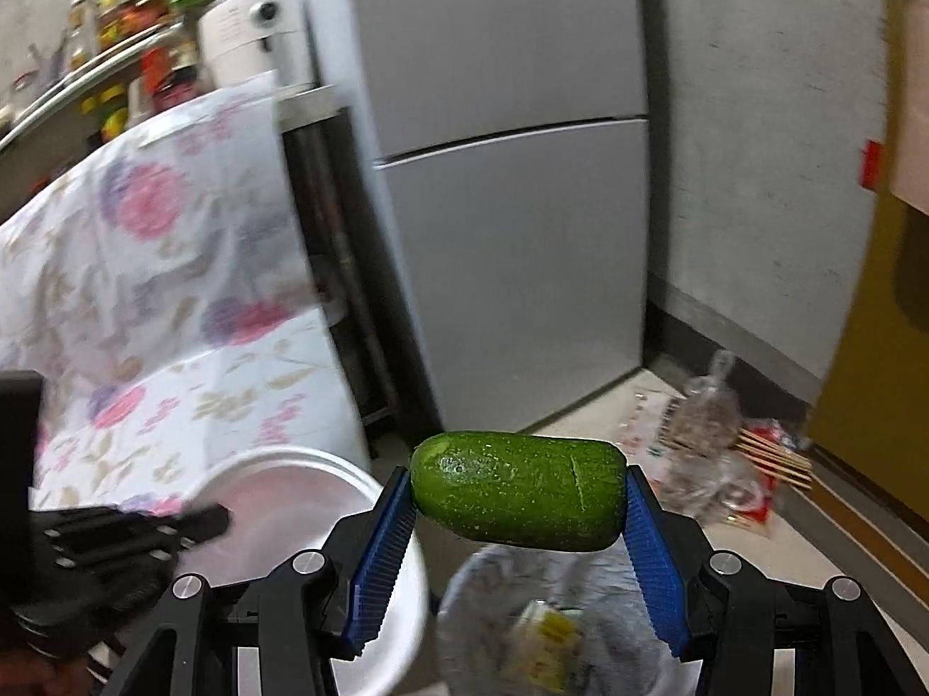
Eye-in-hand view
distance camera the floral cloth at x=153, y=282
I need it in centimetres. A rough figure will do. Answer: 44
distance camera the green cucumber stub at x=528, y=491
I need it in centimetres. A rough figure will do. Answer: 11
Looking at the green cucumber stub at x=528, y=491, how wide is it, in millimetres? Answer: 30
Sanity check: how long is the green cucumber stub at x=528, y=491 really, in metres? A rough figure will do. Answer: 0.06
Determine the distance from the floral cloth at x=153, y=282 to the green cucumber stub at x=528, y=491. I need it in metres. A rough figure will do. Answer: 0.62
